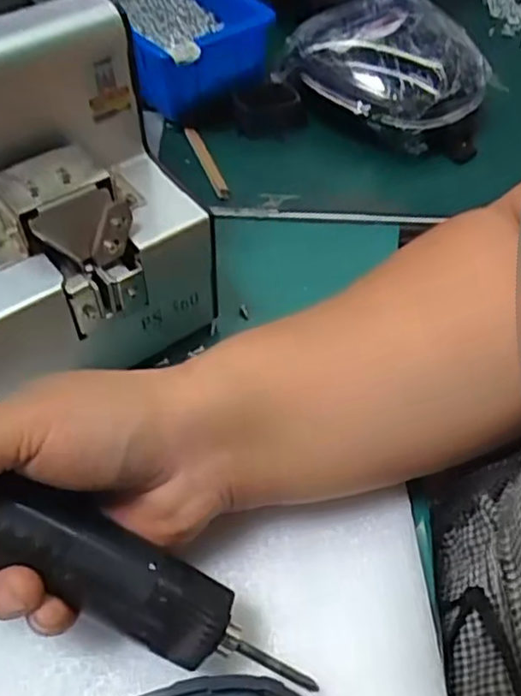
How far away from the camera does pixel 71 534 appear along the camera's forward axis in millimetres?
237

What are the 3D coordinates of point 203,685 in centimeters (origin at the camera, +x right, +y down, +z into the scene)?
(-2.2, 12.7, 23.8)

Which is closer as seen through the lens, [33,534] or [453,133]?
[33,534]

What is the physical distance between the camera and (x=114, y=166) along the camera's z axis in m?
0.33

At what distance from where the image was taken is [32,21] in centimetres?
28.6

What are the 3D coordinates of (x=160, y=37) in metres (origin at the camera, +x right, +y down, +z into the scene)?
(-0.072, -0.225, 0.514)

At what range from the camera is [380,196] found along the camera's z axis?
1.597 ft

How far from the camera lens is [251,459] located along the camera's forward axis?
0.828 feet

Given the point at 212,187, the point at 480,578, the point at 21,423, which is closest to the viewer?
the point at 21,423

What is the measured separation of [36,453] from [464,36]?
0.42 meters

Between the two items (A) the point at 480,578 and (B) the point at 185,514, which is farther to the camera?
(A) the point at 480,578

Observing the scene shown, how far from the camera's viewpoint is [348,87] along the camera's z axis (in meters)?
0.47

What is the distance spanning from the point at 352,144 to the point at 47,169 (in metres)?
0.25

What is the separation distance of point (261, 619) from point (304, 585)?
24mm

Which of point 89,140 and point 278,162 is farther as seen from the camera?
point 278,162

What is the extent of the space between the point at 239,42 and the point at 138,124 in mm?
183

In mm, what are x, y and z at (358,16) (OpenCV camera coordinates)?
(70, -234, 494)

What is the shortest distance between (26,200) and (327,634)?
0.22 metres

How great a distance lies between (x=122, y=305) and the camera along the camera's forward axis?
0.31 metres

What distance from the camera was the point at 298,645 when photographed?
261mm

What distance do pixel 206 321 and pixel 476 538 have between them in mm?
182

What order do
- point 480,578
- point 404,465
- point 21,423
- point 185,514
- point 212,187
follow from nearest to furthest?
1. point 21,423
2. point 185,514
3. point 404,465
4. point 480,578
5. point 212,187

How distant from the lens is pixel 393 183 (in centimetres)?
48.0
